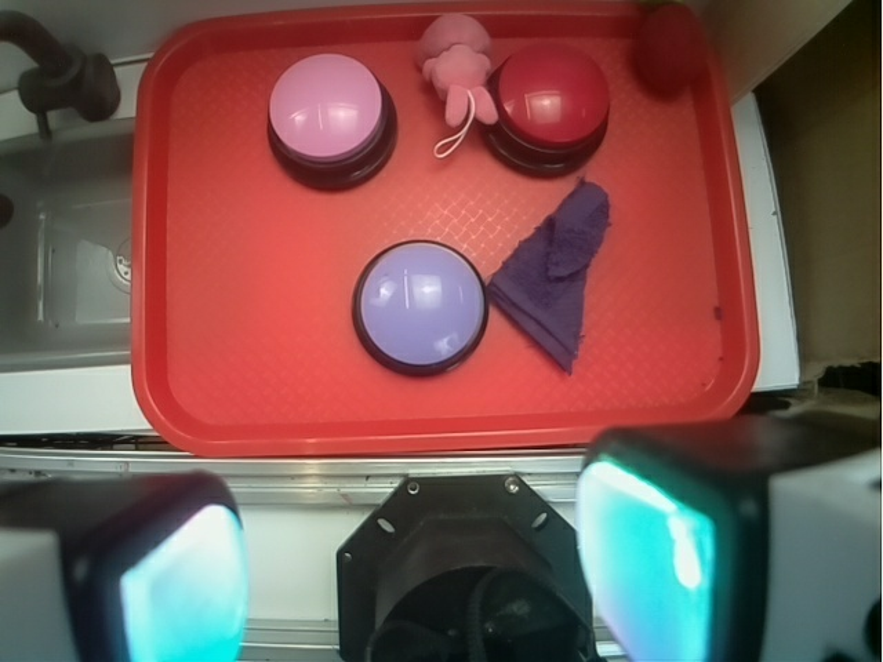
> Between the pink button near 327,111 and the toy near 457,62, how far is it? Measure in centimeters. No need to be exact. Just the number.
9
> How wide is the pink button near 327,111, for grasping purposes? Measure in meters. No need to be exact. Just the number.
0.07
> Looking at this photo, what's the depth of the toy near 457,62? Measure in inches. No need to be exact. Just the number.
11
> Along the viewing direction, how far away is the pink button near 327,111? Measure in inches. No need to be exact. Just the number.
11
